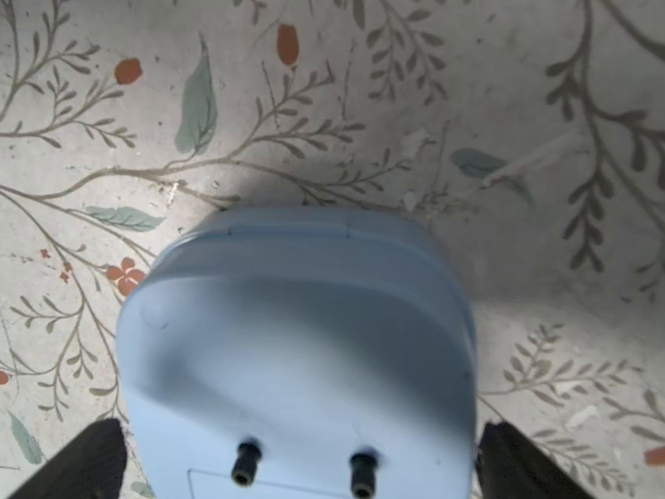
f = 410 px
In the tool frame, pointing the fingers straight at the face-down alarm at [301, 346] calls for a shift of 1 mm to the left and 21 mm up.
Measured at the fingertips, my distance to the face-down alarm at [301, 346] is 22 mm.
